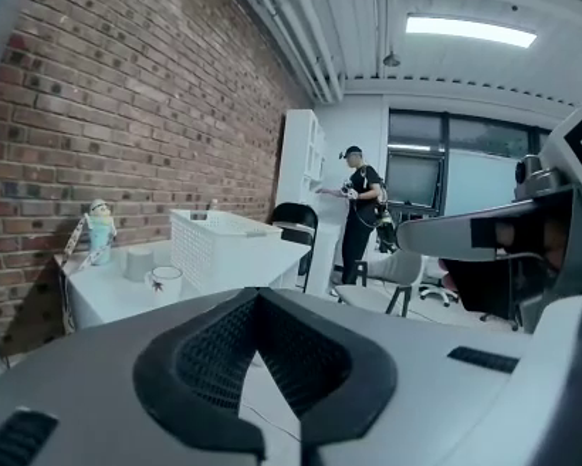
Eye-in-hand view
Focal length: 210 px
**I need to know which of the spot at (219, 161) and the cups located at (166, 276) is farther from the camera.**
The spot at (219, 161)

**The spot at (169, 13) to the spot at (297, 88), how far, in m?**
1.959m

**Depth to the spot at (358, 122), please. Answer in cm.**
288.1cm

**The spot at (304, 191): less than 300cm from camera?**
Yes

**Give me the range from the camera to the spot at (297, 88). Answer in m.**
2.260m

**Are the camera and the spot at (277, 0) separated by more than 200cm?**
No

